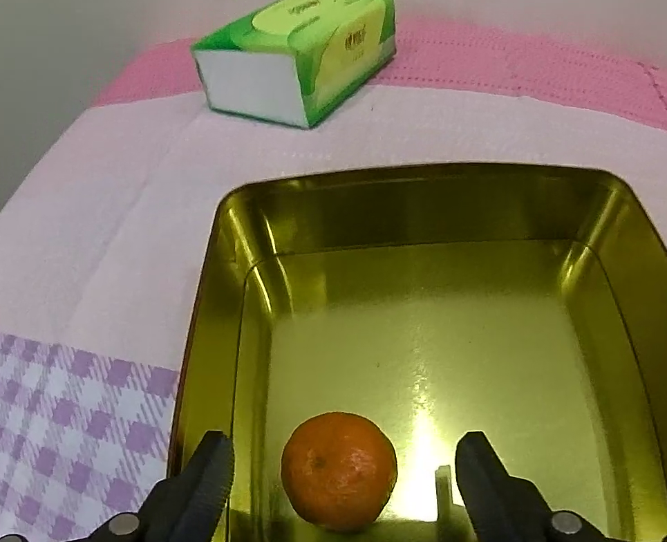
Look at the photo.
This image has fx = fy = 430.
Can you tell me whether the spot at column 21, row 413 or the spot at column 164, row 529 is closer to the camera?
The spot at column 164, row 529

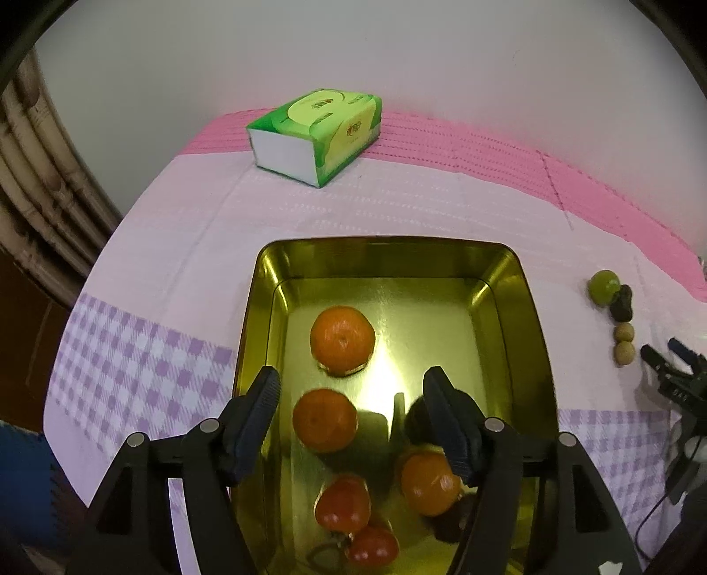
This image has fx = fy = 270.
Can you tell me whether the spot at column 571, row 231 or the spot at column 349, row 271 is closer to the camera?
The spot at column 349, row 271

